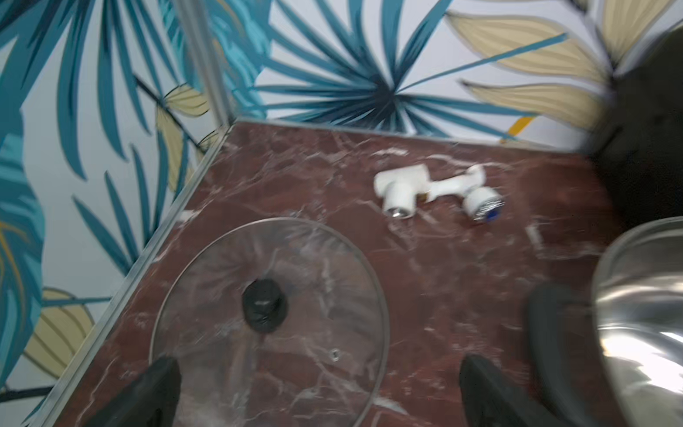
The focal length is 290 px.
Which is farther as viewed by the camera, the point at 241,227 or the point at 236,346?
the point at 241,227

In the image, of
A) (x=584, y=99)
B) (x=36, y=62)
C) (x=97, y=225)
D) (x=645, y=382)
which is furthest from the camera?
(x=584, y=99)

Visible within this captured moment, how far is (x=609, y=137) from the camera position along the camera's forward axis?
0.425 metres

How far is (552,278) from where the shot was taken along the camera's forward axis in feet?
1.152

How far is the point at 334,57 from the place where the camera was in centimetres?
45.3

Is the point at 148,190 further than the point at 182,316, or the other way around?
the point at 148,190

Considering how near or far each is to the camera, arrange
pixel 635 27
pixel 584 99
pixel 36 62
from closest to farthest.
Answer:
pixel 36 62 < pixel 635 27 < pixel 584 99

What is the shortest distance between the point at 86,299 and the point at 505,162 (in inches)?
23.27

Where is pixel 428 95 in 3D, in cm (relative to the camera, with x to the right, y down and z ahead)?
(13.7, -17.8, 47.7)

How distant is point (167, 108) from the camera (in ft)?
1.379

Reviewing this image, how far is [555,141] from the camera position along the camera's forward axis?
498 mm

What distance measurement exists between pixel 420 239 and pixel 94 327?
1.321 ft

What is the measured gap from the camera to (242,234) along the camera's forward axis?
37.2 centimetres

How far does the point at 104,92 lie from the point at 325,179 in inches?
11.48

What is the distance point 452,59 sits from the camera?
433 millimetres

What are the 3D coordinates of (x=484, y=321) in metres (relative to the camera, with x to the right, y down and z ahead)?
(0.145, 0.103, 0.321)

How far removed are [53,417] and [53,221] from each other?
0.570ft

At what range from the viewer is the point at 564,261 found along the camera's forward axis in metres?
0.366

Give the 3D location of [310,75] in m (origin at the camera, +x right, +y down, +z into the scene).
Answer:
(-0.053, -0.217, 0.479)

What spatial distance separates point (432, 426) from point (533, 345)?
13.3 centimetres

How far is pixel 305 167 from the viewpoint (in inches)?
17.73

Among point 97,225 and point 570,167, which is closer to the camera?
point 97,225

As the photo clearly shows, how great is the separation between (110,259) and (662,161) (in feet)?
2.124
